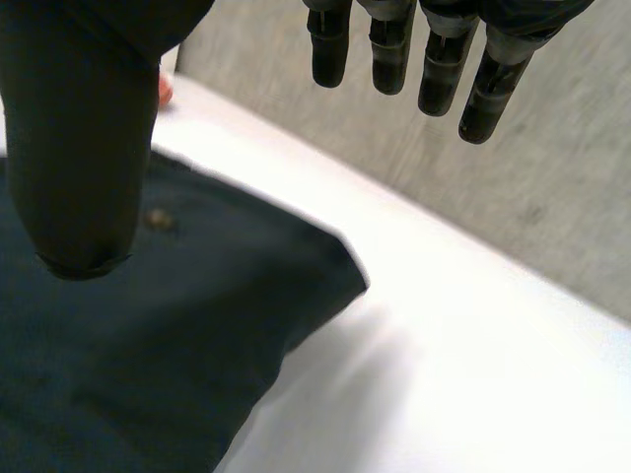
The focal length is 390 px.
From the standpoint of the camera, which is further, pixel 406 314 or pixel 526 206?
pixel 526 206

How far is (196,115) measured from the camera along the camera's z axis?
0.58 meters

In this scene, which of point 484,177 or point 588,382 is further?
point 484,177

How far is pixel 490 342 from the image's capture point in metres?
0.33

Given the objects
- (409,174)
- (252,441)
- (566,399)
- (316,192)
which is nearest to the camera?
(252,441)

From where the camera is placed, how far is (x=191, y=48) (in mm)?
855

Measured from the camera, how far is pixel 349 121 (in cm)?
67.8

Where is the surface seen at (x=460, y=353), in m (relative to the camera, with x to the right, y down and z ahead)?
(0.114, 0.092, 0.297)

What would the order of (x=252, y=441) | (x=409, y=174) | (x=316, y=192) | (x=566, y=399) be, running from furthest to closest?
(x=409, y=174), (x=316, y=192), (x=566, y=399), (x=252, y=441)

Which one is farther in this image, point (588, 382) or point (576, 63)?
point (576, 63)

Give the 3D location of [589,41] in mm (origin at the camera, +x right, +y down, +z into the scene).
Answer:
(341, -236, 473)

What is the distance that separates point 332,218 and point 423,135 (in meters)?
0.28

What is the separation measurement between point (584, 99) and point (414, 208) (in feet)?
0.82

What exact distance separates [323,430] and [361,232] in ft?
0.81

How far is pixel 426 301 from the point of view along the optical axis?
346mm

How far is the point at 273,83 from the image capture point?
75.1 centimetres

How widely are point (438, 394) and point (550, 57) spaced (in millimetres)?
472

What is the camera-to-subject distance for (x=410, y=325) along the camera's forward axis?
0.31 m

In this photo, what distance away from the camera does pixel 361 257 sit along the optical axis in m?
0.37

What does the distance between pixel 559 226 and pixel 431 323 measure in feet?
1.10

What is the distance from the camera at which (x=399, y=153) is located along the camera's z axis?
0.64 m

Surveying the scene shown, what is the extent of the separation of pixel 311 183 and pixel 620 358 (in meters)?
0.38

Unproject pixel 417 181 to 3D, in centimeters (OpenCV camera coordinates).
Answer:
(17.2, -8.4, 63.4)
